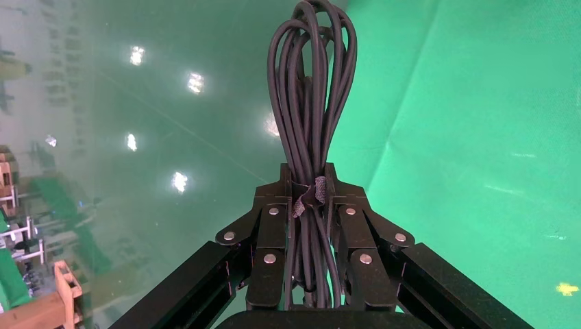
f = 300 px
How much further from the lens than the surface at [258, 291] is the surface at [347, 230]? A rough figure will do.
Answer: 1 in
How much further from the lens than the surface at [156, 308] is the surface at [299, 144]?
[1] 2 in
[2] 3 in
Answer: 2
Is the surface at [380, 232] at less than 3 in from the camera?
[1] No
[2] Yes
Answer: 1
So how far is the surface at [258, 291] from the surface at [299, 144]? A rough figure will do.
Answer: 3 in
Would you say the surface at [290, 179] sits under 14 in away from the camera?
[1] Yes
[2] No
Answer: 1
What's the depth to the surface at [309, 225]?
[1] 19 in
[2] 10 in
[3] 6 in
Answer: 3
